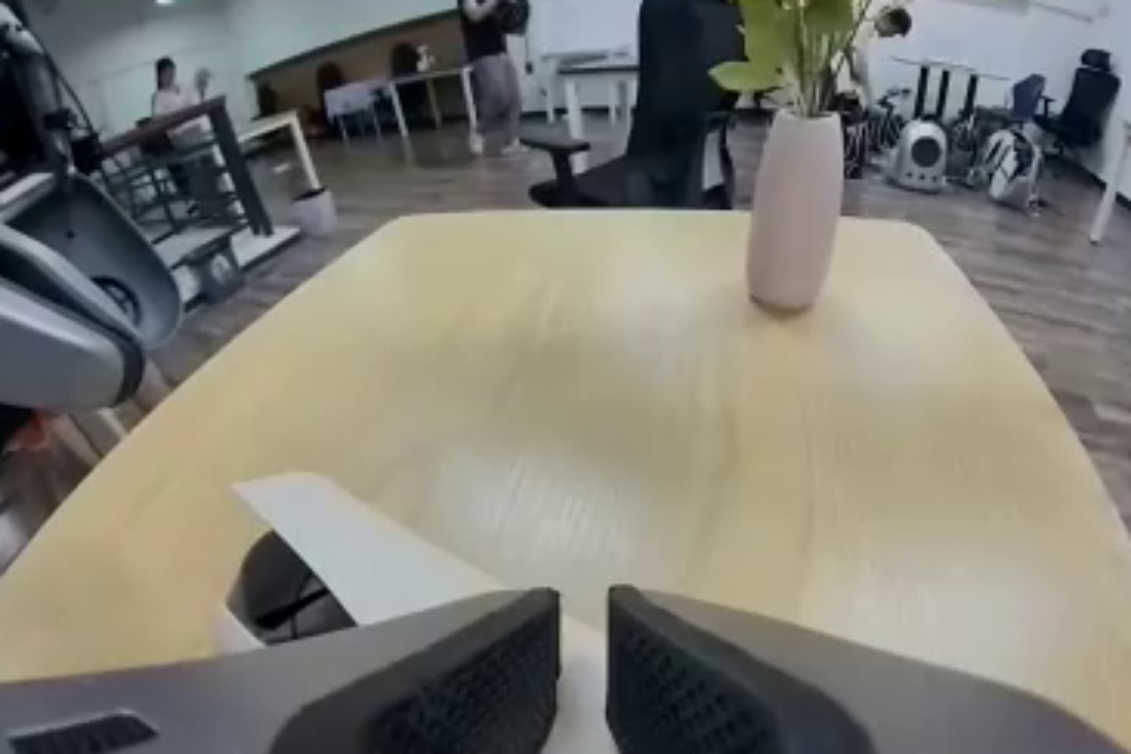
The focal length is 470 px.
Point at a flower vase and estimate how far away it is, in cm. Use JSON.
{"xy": [801, 180], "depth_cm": 25.7}
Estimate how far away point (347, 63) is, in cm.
487.2
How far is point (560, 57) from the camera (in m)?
4.716
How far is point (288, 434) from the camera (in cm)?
27.1
